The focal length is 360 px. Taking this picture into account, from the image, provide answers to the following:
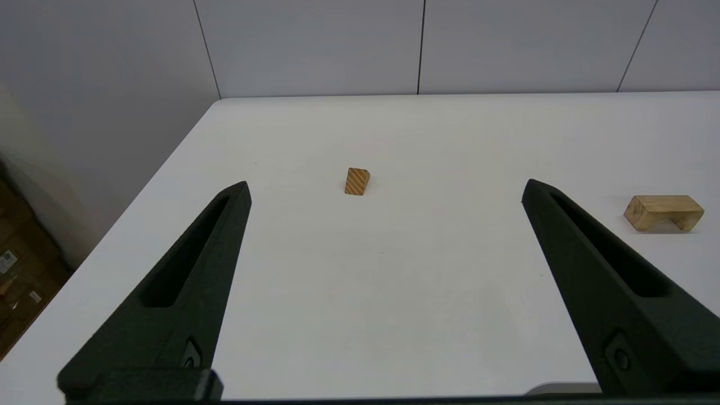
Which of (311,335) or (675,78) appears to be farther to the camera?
(675,78)

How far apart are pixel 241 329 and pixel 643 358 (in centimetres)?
30.8

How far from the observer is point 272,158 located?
0.543 m

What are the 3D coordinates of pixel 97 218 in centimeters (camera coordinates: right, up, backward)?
(-70.3, -2.9, -94.6)

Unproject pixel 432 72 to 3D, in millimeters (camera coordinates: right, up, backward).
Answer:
(131, 260, -698)

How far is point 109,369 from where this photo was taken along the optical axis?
0.196 feet

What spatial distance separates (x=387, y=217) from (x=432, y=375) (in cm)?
19.1

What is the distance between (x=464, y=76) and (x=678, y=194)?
1.307 ft

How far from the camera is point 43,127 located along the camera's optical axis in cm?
77.3

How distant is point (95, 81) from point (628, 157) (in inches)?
37.46

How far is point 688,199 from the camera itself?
1.310 ft

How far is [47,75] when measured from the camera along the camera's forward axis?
0.698 meters

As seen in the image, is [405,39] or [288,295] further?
[405,39]

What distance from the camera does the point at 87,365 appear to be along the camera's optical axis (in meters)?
0.061

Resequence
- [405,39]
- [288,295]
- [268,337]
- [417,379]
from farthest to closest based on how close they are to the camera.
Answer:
[405,39]
[288,295]
[268,337]
[417,379]

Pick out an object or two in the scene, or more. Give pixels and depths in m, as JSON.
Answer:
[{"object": "arch block", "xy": [664, 211], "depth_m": 0.386}]

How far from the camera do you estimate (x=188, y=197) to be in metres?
0.470

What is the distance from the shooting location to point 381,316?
32.8cm
